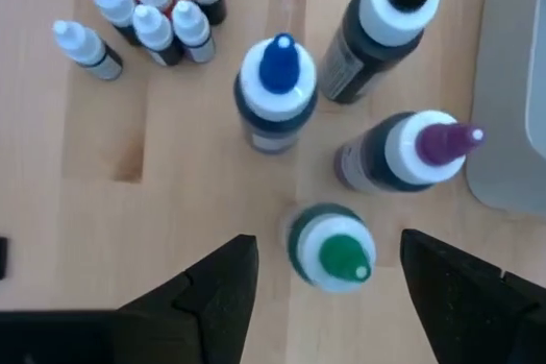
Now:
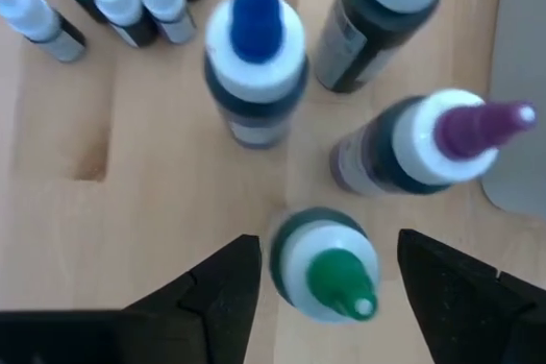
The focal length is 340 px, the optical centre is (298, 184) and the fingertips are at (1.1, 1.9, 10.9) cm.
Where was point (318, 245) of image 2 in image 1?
[327, 232]
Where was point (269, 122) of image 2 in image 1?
[283, 135]
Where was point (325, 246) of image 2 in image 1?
[333, 233]
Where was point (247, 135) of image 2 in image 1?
[264, 143]
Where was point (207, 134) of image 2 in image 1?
[228, 141]
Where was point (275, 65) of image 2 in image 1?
[292, 94]
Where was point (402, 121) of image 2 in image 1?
[392, 134]
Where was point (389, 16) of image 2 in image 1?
[381, 49]
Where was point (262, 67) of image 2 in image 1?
[281, 96]
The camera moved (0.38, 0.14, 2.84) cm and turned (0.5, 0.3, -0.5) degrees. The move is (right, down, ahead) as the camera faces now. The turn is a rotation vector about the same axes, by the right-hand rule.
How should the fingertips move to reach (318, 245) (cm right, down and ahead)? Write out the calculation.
Same point in image 1: (327, 232)
Lens distortion: small
Corrected for the turn = (327, 232) rotated by (-0.5, -0.3, 0.5) degrees = (325, 235)
Disparity in y = 235 - 245 = -10 px
Pixels from centre = 235 - 184 = 51 px
Depth = (focal length · move down - pixels from centre · move ahead) / disparity = (340 · 0.14 - 51 · 2.84) / (-10) = (47.6 - 144.84) / (-10) = -97.24 / (-10) = 9.7 cm
Right of the camera = (x - centre x) · depth / focal length = (318 - 298) · 9.7 / 340 = 0.6 cm
Down from the camera = (y - centre y) · depth / focal length = (245 - 184) · 9.7 / 340 = 1.7 cm
Offset = (right, down, depth) - fingertips = (0.6, 1.7, 9.7) - (1.1, 1.9, 10.9) = (-0.5, -0.2, -1.2) cm
Between the fingers? yes
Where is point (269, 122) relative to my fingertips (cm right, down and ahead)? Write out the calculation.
Same point in image 1: (283, 135)
Lens distortion: small
Corrected for the turn = (283, 135) rotated by (-0.5, -0.3, 0.5) degrees = (282, 138)
Disparity in y = 138 - 122 = 16 px
Pixels from centre = 138 - 184 = -46 px
Depth = (focal length · move down - pixels from centre · move ahead) / disparity = (340 · 0.14 - (-46) · 2.84) / 16 = (47.6 - (-130.64)) / 16 = 178.24 / 16 = 11.1 cm
Right of the camera = (x - centre x) · depth / focal length = (269 - 298) · 11.1 / 340 = -0.9 cm
Down from the camera = (y - centre y) · depth / focal length = (122 - 184) · 11.1 / 340 = -2.0 cm
Offset = (right, down, depth) - fingertips = (-0.9, -2.0, 11.1) - (1.1, 1.9, 10.9) = (-2.0, -3.9, 0.2) cm
Between the fingers? no
